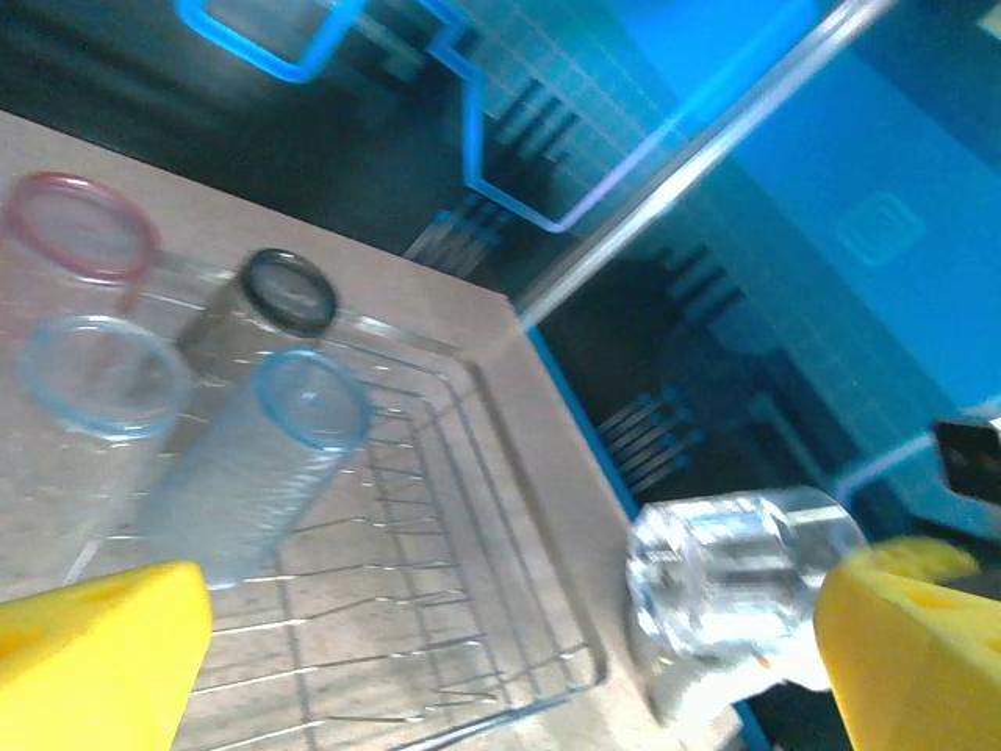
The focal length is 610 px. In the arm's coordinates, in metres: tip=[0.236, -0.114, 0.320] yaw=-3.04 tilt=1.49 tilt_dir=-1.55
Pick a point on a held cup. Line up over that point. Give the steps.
Held cup: pixel (735, 567)
Where the gripper would land: below the image
Offset right in the image: about 0.173 m
Offset up in the image: about 0.122 m
Image right, in the arm's axes = (cos(yaw), sin(yaw)) = (cos(-3.04), sin(-3.04)) = (-0.995, -0.101)
Image up, in the arm's axes = (-sin(yaw), cos(yaw)) = (0.101, -0.995)
Move = offset right * image right + offset up * image up = 0.173 * (-0.995, -0.101) + 0.122 * (0.101, -0.995) = (-0.160, -0.139) m
Target = tip + move = (0.236, -0.114) + (-0.160, -0.139) = (0.076, -0.253) m
Distance to move = sqrt((-0.160)^2 + (-0.139)^2) = 0.212 m
Lined up before the move (within 0.02 m)? 0.212 >= 0.02, so no
